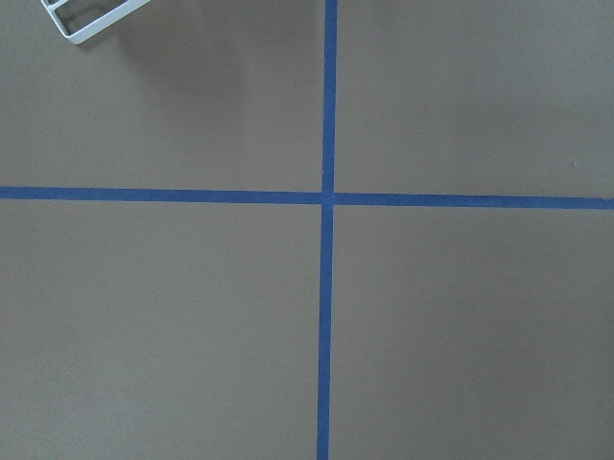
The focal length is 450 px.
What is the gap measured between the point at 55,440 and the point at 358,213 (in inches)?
12.39

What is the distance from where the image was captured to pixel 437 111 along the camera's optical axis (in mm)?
365

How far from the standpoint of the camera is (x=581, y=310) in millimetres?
377

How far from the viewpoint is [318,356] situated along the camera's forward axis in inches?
14.65

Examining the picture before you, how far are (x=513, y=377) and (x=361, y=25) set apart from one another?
1.047ft

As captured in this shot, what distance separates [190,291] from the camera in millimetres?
366

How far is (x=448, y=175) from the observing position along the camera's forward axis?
0.368 metres

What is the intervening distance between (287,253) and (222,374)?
4.50 inches

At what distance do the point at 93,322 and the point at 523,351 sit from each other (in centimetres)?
35.9

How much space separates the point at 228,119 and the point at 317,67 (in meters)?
0.083

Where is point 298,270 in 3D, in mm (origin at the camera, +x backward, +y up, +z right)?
(-368, -31, -7)

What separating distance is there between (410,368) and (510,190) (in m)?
0.171

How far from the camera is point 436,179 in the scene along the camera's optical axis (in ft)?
1.207

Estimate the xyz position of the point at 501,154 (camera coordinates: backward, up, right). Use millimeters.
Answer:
(-368, 64, 160)

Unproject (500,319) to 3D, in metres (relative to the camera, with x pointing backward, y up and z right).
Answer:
(-0.375, -0.073, 0.162)

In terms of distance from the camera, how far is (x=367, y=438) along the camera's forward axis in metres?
0.377

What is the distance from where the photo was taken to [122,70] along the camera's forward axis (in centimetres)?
35.6

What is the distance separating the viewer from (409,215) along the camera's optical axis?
36.9cm
